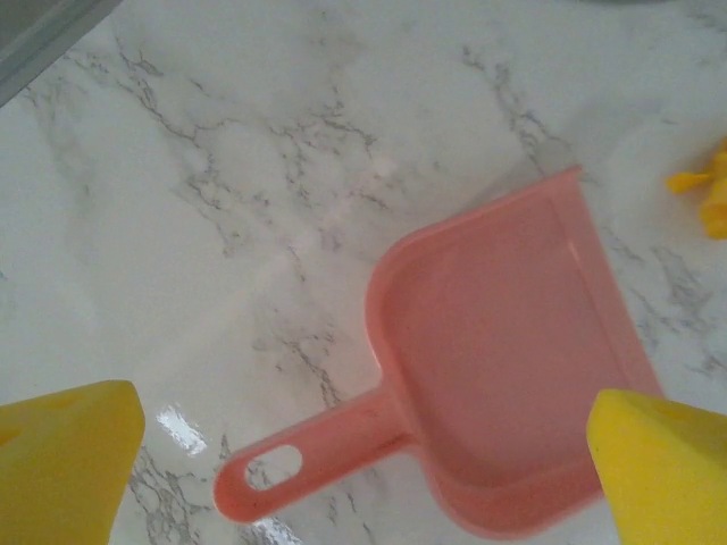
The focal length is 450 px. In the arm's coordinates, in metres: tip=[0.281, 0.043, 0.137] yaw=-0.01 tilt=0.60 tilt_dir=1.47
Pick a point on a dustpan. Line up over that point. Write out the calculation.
Dustpan: pixel (510, 375)
Where the gripper would land: (351, 352)
Offset right in the picture ≈ 0.078 m
Offset up in the picture ≈ -0.010 m
Picture right, in the arm's axes = (cos(yaw), sin(yaw)) = (cos(-0.01), sin(-0.01)) = (1.000, -0.010)
Picture up, in the arm's axes = (-sin(yaw), cos(yaw)) = (0.010, 1.000)
Move = offset right * picture right + offset up * picture up = 0.078 * (1.000, -0.010) + (-0.010) * (0.010, 1.000) = (0.078, -0.011) m
New position = tip + move = (0.281, 0.043) + (0.078, -0.011) = (0.359, 0.032) m
Length of the move = sqrt(0.078^2 + (-0.011)^2) = 0.079 m
Lined up to begin with (within 0.02 m)? 0.079 >= 0.02, so no
